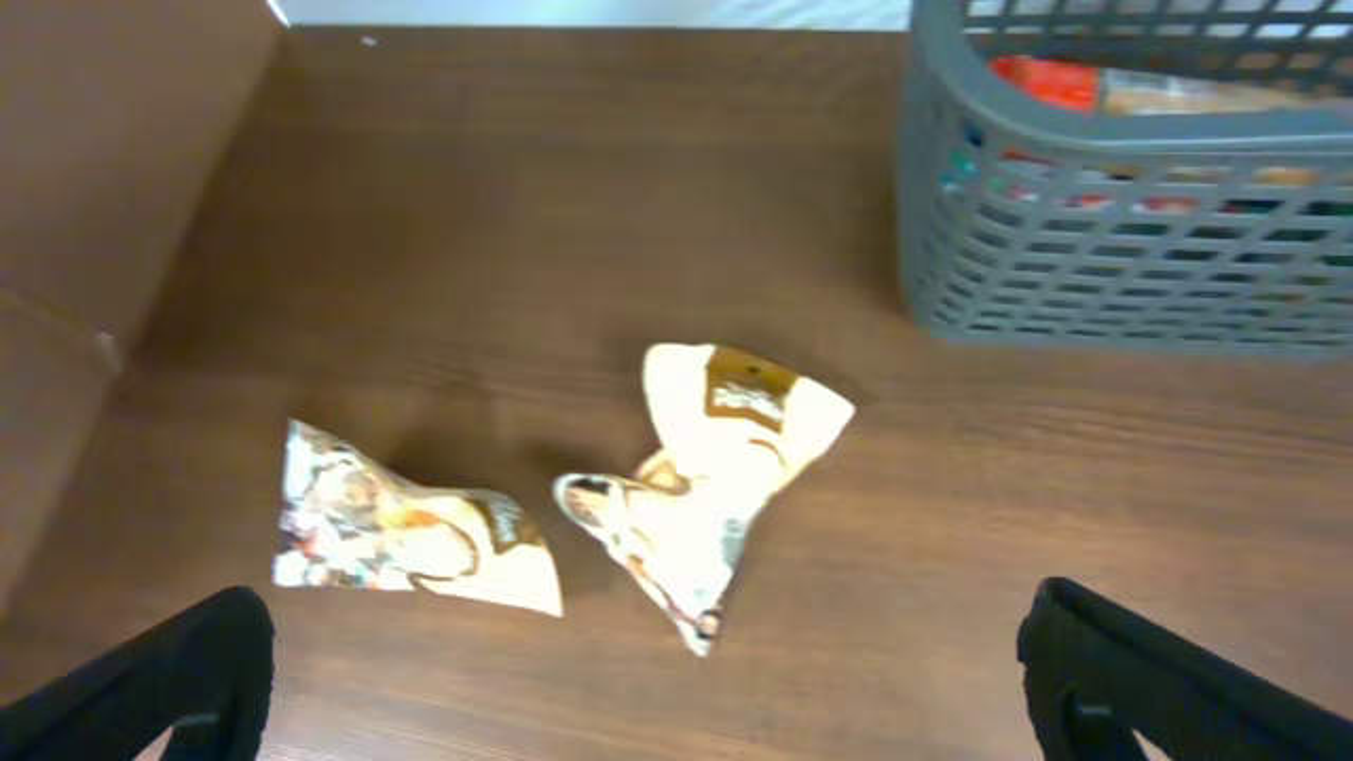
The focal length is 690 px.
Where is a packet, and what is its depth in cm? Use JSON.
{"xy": [392, 535], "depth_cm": 46.4}
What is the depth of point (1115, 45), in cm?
52.9
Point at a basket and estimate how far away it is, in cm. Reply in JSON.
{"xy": [1110, 231], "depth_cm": 34.8}
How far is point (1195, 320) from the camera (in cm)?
44.5
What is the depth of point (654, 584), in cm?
45.2
